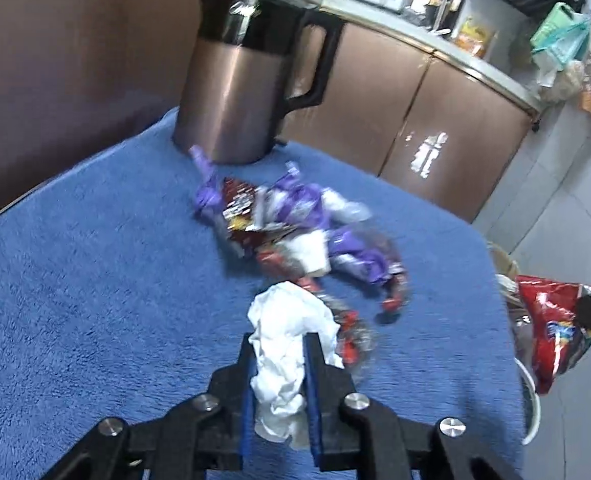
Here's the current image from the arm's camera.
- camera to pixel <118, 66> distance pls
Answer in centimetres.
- 36cm
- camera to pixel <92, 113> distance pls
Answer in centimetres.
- 36cm
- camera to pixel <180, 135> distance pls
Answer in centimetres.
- 40cm
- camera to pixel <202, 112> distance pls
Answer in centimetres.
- 37cm
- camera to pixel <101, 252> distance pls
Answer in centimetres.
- 24cm
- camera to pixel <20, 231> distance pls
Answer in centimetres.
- 22cm
